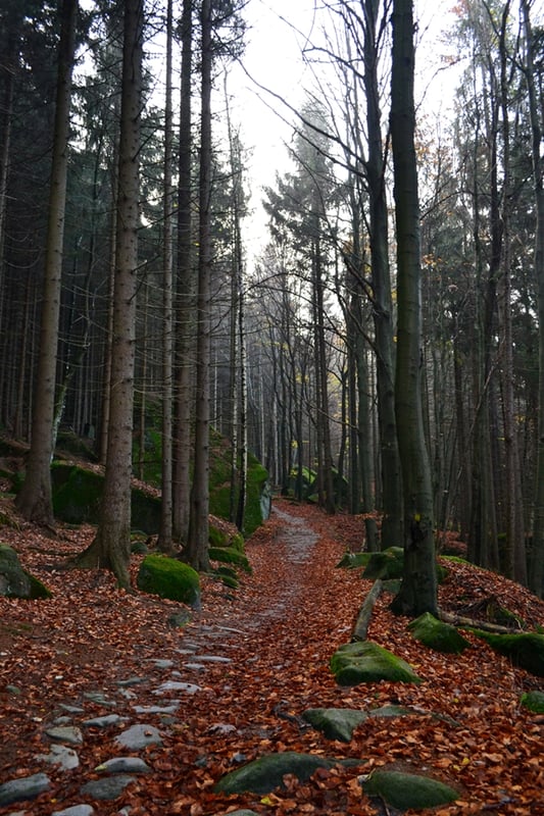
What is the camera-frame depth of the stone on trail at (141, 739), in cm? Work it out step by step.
Edges: (115, 744), (158, 729)
Real size parallel to the image plane ~ 32.3 cm
Size in the image = sqrt((158 - 115)**2 + (744 - 729)**2) = 46 px
Focal length ~ 560 px
Distance from the camera = focal length * real size / size in the image = 560 * 32.3 / 46 = 393.2 cm
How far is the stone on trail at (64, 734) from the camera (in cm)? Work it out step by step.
Edges: (46, 734), (82, 734)
Real size parallel to the image plane ~ 25.8 cm
Size in the image = 82 - 46 = 36 px
Distance from the camera = focal length * real size / size in the image = 560 * 25.8 / 36 = 401.3 cm
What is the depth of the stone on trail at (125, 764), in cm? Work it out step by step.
Edges: (95, 769), (149, 768)
Real size parallel to the image plane ~ 34.3 cm
Size in the image = sqrt((149 - 95)**2 + (769 - 768)**2) = 54 px
Distance from the camera = focal length * real size / size in the image = 560 * 34.3 / 54 = 355.7 cm
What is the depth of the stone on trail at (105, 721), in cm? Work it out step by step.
Edges: (84, 725), (126, 718)
Real size parallel to the image plane ~ 32.5 cm
Size in the image = sqrt((126 - 84)**2 + (725 - 718)**2) = 43 px
Distance from the camera = focal length * real size / size in the image = 560 * 32.5 / 43 = 423.3 cm
